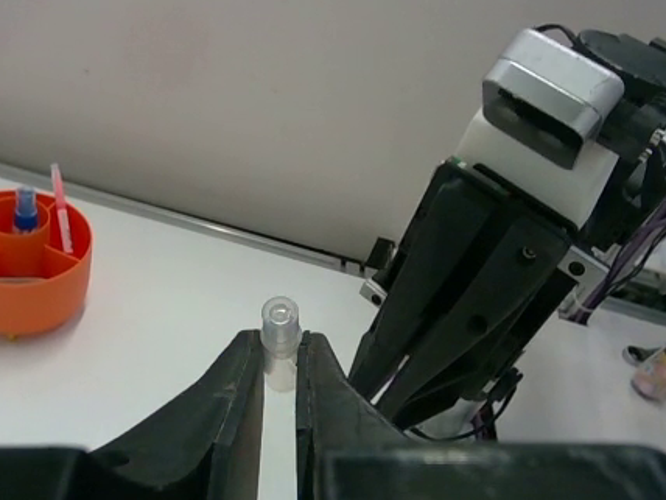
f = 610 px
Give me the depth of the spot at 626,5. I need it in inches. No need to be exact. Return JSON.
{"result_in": 29}

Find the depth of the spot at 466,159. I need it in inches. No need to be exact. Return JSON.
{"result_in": 10}

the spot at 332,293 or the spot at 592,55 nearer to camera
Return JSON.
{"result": "spot at 592,55"}

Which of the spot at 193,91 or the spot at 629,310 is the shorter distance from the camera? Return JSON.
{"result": "spot at 193,91"}

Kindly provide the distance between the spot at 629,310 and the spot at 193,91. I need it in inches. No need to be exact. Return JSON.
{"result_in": 31}

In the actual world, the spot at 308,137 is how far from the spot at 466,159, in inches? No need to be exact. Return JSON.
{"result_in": 24}

